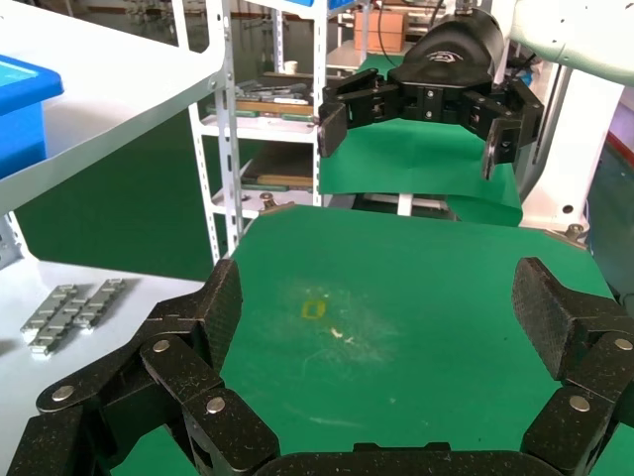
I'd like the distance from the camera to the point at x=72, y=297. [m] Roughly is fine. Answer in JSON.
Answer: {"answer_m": 0.8}
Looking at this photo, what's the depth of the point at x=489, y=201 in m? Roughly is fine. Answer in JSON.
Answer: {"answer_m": 1.4}
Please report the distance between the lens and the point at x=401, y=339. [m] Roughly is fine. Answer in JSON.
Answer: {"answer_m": 0.5}
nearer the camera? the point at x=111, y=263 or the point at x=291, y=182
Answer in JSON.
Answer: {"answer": "point at x=291, y=182"}
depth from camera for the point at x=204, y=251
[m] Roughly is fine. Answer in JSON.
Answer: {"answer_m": 2.2}
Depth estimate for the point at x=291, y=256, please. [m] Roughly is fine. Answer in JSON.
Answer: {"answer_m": 0.7}
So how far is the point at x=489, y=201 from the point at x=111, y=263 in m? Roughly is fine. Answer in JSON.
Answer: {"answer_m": 1.7}
